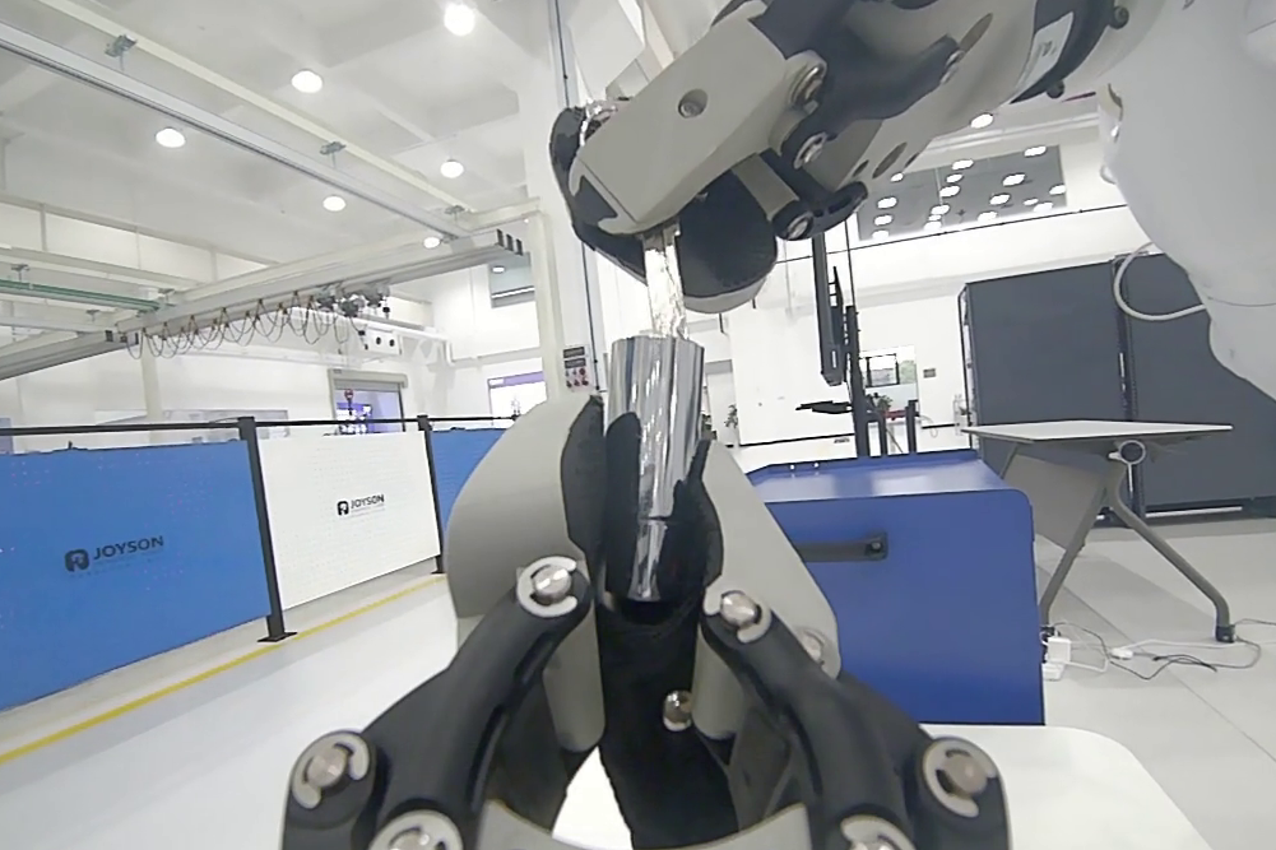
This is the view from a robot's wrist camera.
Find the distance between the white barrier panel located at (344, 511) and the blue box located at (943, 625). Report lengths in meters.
About 3.997 m.
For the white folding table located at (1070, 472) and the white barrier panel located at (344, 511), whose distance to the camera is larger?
The white barrier panel.
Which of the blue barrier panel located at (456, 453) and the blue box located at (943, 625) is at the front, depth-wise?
The blue box.
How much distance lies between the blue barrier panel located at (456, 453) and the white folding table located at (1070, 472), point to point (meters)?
About 4.157 m.
